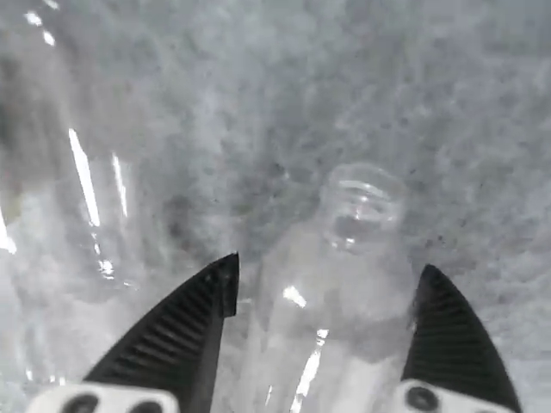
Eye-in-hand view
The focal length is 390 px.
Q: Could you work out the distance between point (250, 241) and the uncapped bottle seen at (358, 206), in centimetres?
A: ~3.6 centimetres
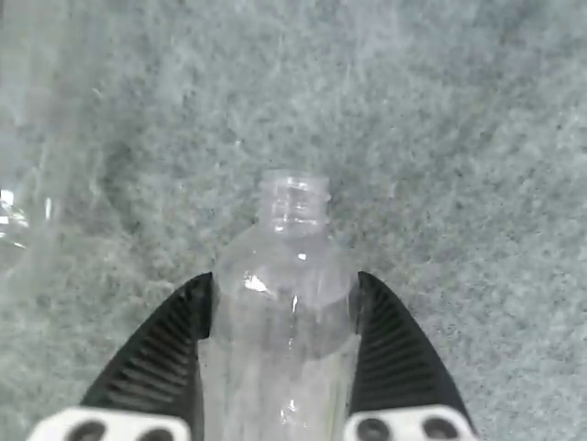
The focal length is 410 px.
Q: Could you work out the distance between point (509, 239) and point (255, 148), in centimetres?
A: ~8.5 centimetres
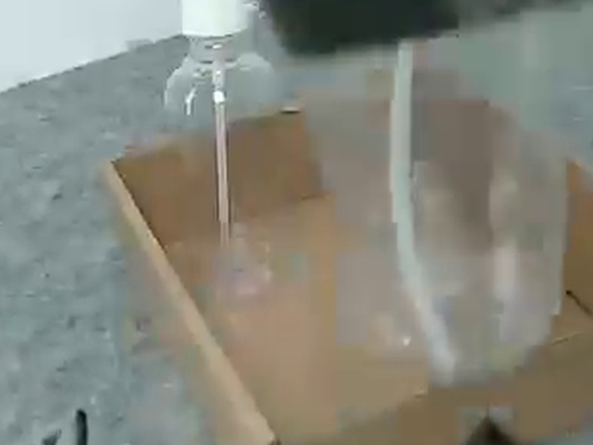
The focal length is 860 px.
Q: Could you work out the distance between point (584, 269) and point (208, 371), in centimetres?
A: ~13.8 centimetres
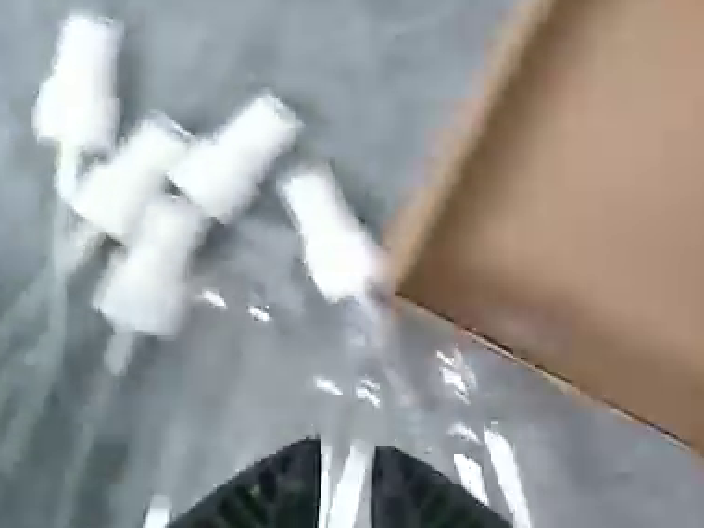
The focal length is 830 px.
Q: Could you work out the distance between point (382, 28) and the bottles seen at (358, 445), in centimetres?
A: ~14.1 centimetres
